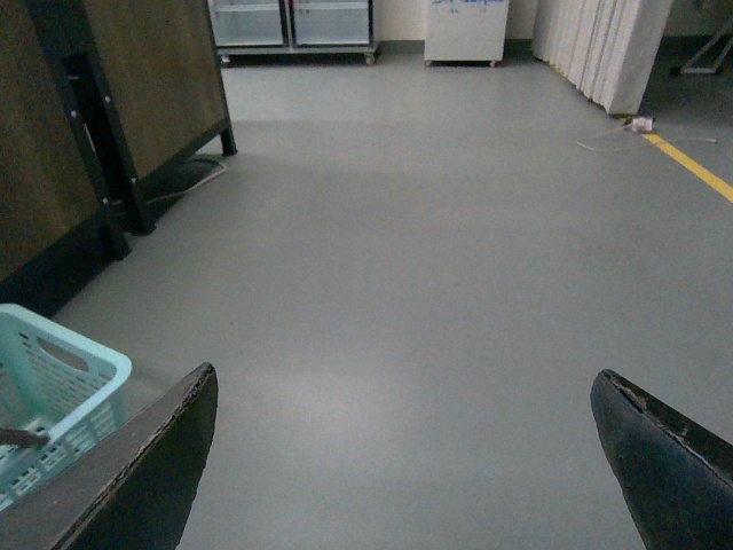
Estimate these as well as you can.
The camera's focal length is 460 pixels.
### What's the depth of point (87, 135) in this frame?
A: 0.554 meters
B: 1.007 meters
B

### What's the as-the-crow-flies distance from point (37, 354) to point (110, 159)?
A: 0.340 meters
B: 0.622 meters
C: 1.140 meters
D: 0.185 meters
B

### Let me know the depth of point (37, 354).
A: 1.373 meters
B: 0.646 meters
B

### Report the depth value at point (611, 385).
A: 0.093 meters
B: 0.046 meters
A

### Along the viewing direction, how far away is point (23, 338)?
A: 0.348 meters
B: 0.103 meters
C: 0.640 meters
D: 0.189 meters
C

